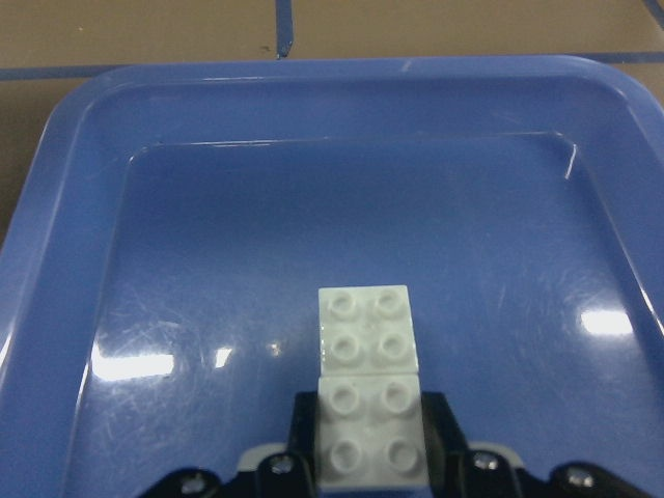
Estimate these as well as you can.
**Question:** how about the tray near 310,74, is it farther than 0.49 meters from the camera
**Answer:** nope

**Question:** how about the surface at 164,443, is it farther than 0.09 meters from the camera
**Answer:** yep

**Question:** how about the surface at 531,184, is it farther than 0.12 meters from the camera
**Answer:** yep

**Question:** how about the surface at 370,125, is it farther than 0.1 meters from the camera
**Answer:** yep

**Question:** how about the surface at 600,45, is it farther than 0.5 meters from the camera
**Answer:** nope

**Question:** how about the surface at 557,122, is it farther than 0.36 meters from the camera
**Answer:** nope

